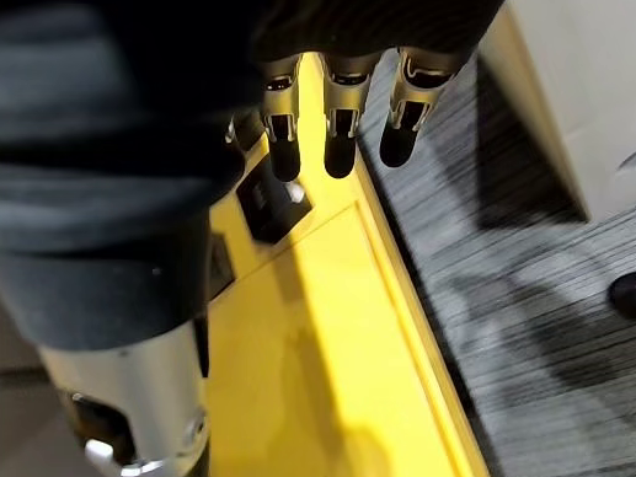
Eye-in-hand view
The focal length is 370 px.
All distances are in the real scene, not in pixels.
Report the point-to-point distance between the spot at 310,457 and the spot at 92,453.
Answer:
443 millimeters
What's the distance to the spot at 92,453 from the camera position?
Answer:
72 millimeters
Let me know the depth of the spot at 103,23.
Answer:
40 millimeters
Of the spot at 310,457 and the spot at 460,256, which lies nearer to the camera?
Answer:
the spot at 310,457
How far back from the lens is the spot at 448,464?
Answer:
400 millimeters
